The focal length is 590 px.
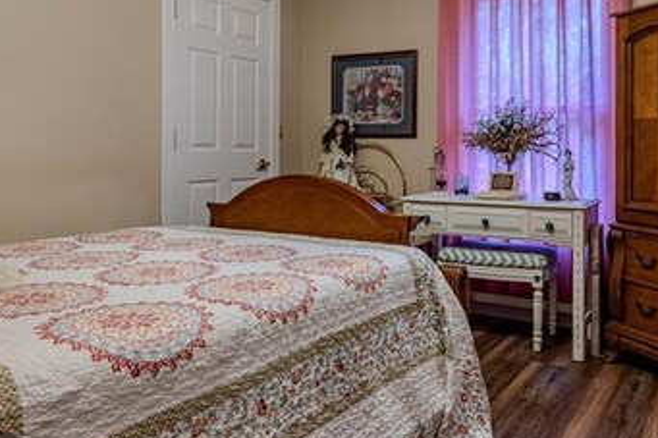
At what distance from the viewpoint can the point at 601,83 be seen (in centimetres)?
327

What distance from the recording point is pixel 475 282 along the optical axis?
3.93 meters

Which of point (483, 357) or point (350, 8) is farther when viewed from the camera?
point (350, 8)

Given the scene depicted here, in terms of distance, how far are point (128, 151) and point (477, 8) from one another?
2.33 m

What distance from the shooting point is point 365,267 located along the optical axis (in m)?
2.04

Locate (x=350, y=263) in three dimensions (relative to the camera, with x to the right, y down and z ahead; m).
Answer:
(0.08, 0.14, 2.06)

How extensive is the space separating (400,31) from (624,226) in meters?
2.05

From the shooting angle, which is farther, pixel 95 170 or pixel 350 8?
pixel 350 8

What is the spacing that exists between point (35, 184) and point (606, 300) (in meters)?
3.12

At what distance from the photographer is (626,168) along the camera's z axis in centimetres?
286

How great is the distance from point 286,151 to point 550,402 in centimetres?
265

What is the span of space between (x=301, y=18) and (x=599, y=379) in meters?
3.25

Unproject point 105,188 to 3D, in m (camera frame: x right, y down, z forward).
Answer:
(-1.20, -0.18, 3.32)

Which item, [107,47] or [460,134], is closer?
[107,47]

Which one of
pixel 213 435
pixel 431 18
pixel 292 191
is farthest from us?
pixel 431 18

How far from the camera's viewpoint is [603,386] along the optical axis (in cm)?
275

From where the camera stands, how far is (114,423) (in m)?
1.26

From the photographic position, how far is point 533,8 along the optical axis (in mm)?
3404

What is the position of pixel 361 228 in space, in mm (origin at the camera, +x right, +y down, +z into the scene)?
(147, 32, 2499)

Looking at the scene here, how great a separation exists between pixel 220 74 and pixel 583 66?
7.58 ft

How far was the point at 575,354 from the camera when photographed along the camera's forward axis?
121 inches

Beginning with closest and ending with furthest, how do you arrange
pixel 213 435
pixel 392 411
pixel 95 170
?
pixel 213 435 → pixel 392 411 → pixel 95 170

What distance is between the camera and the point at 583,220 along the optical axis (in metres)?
3.03
